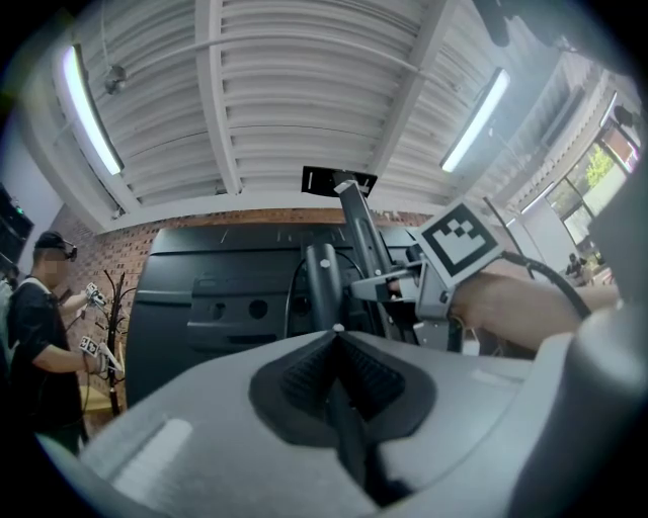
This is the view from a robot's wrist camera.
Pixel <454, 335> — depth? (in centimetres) 11.2 centimetres
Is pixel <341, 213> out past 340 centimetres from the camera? no
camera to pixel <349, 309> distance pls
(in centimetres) 23.2 centimetres
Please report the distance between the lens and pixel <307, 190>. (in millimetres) 483 millimetres
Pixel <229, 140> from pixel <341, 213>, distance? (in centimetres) 116.8 centimetres
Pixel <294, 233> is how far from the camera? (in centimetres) 41.0 centimetres
